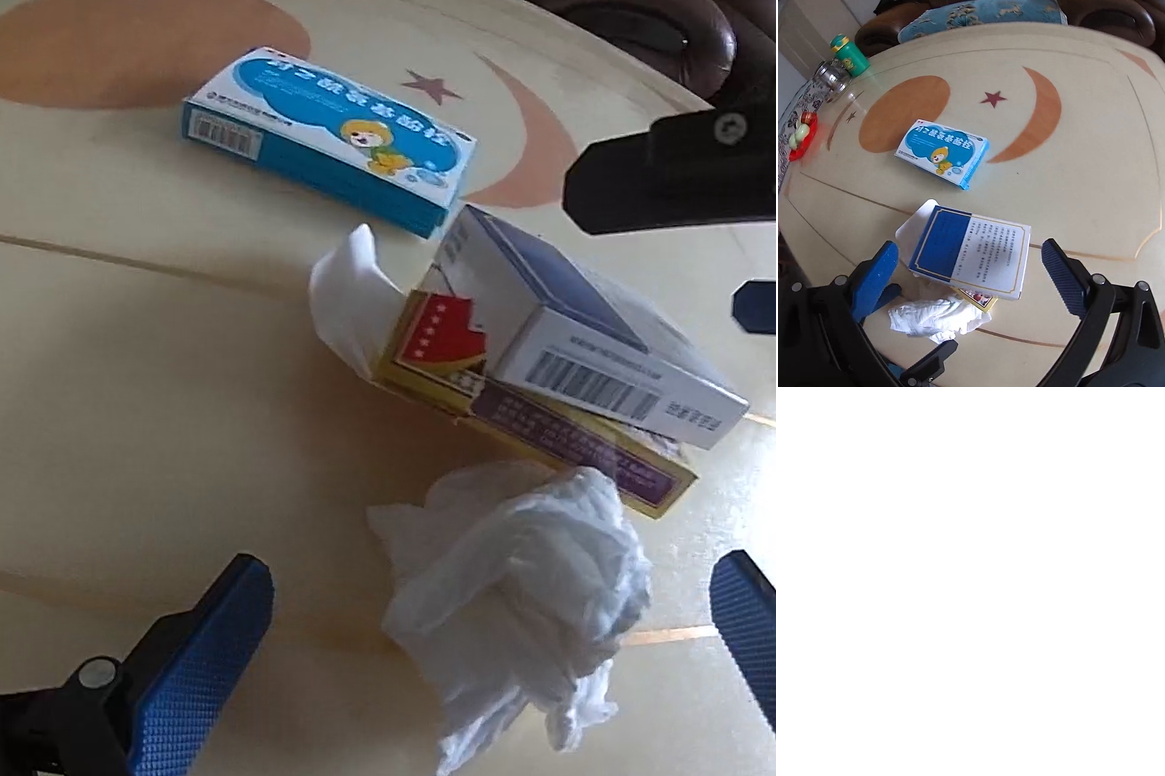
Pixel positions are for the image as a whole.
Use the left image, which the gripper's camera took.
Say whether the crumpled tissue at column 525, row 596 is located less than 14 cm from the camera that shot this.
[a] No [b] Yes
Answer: [b]
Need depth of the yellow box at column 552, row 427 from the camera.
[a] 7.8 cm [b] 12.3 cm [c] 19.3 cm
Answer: [b]
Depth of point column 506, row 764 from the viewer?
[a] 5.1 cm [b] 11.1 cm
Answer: [b]
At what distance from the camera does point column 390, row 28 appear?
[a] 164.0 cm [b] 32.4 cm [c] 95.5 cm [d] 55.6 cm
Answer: [b]
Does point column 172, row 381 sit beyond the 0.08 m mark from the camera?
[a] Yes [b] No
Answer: [a]
